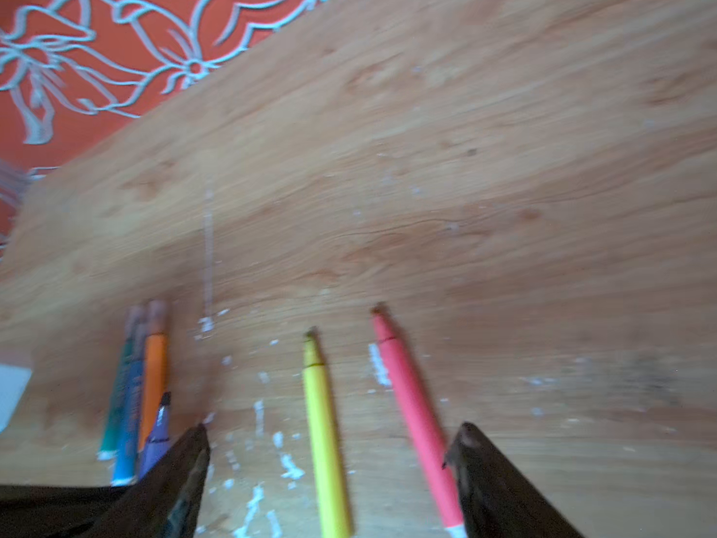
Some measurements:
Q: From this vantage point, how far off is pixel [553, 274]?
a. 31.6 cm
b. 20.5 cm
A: b
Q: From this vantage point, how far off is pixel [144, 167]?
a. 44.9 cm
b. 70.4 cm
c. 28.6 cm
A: a
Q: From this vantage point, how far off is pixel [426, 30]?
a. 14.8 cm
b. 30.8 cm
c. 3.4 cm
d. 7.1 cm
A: b
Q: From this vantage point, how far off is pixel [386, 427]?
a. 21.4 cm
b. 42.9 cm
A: a
